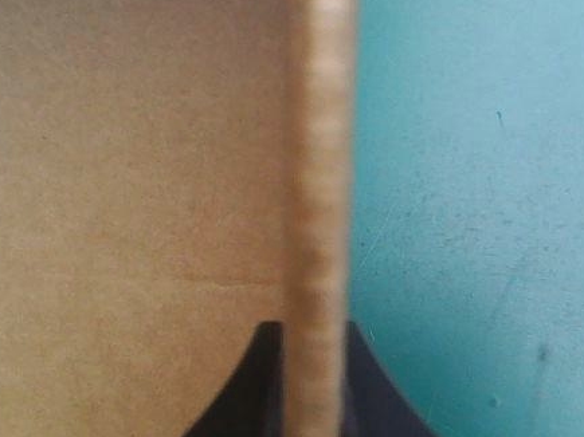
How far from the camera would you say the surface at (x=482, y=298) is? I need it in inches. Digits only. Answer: 15.1
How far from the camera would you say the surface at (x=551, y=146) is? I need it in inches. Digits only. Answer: 15.5
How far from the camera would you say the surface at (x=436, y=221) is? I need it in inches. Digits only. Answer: 15.8
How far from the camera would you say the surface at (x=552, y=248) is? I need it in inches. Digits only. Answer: 14.9
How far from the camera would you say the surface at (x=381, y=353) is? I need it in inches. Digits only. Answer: 15.4
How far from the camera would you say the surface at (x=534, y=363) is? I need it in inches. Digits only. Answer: 14.4
